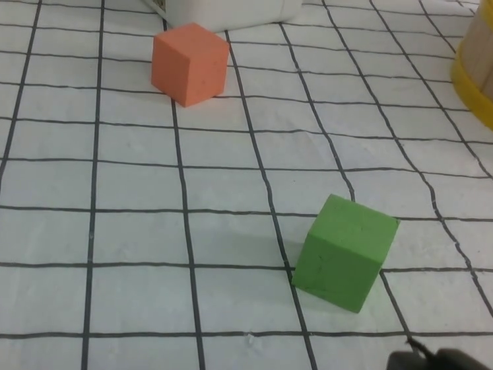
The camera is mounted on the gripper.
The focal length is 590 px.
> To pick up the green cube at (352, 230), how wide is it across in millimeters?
34 millimetres.
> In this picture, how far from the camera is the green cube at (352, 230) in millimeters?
265 millimetres.
